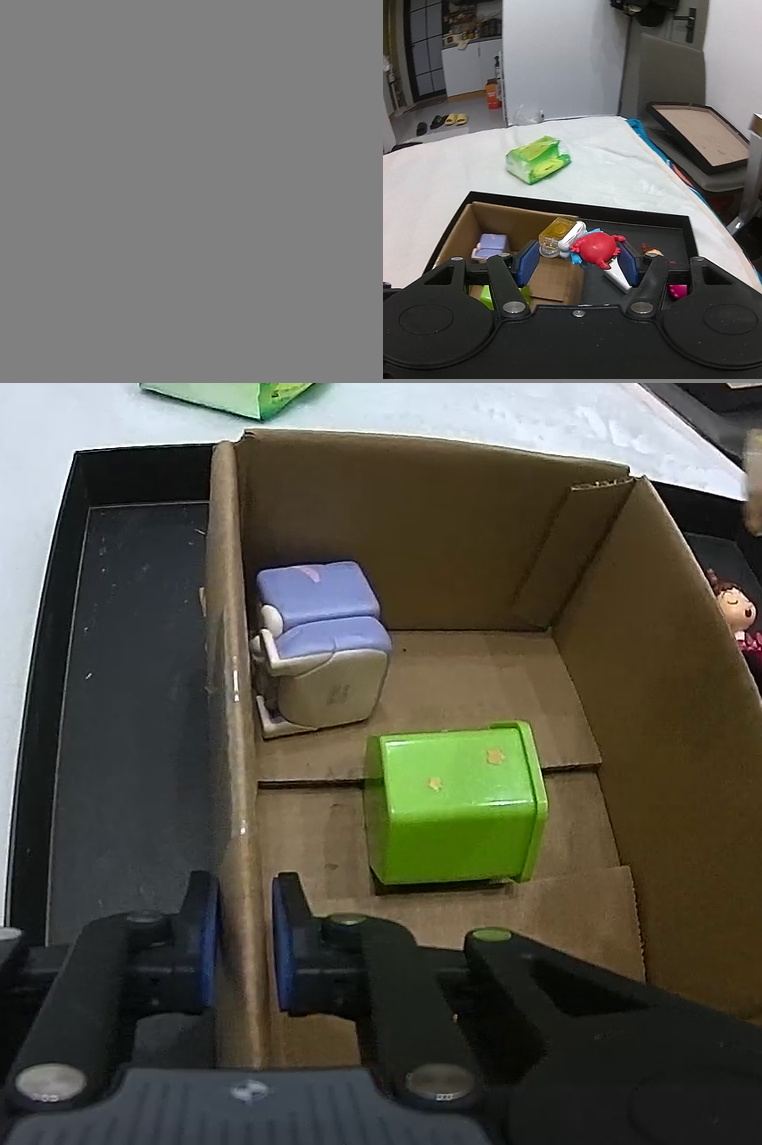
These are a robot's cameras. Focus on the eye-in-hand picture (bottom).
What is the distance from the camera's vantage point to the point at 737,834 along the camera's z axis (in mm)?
178

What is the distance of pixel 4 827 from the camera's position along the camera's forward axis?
0.205 metres

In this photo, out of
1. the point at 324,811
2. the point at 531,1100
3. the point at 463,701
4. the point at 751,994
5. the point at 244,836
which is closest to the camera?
the point at 531,1100

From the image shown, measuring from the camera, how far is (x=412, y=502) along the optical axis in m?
0.217

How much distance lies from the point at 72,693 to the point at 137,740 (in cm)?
3.4

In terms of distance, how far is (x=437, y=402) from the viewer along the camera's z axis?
399mm

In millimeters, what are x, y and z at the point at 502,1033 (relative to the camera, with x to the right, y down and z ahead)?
(17, 35, 82)

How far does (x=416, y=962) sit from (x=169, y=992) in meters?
0.037

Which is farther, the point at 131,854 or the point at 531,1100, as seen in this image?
the point at 131,854

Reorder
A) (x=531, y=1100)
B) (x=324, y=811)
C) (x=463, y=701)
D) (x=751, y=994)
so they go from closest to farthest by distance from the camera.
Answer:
(x=531, y=1100), (x=751, y=994), (x=324, y=811), (x=463, y=701)

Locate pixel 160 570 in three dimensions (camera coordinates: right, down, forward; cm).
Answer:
(-9.5, -8.5, 27.1)

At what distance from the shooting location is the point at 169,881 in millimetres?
210

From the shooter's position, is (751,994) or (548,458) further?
(548,458)

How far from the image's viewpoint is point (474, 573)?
25.0cm

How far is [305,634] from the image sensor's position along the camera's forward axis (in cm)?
20.7

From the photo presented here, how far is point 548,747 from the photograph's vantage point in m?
0.256

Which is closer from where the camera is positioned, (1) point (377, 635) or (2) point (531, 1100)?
(2) point (531, 1100)

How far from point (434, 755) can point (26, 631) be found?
181mm

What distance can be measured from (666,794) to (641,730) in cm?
2.6

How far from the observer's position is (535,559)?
0.248 m

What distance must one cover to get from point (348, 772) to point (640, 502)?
0.145 m

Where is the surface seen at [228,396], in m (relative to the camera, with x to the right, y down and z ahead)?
(-0.081, -0.214, 0.337)

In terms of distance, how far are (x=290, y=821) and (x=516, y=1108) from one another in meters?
0.172
